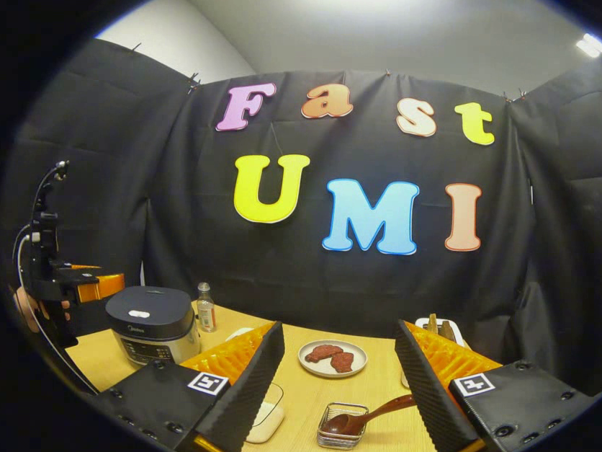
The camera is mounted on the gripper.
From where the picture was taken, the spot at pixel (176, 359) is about 0.380 metres away.
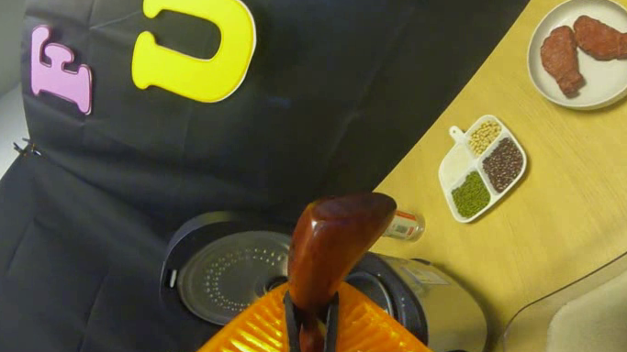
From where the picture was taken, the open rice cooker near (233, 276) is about 0.354 metres away.
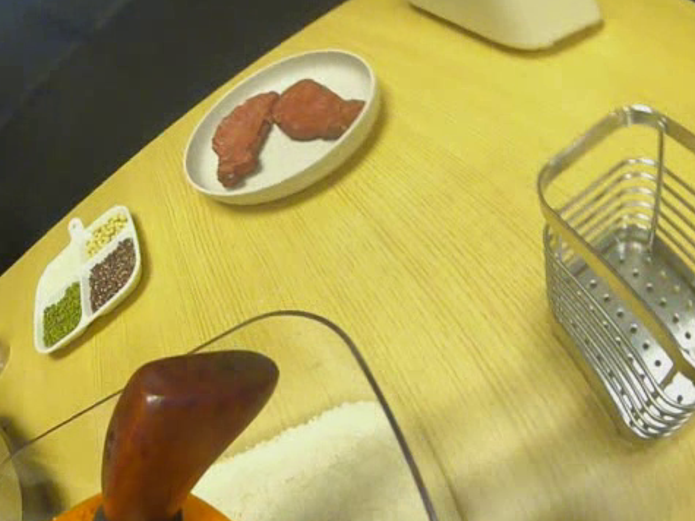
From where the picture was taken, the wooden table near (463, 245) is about 0.292 metres away.
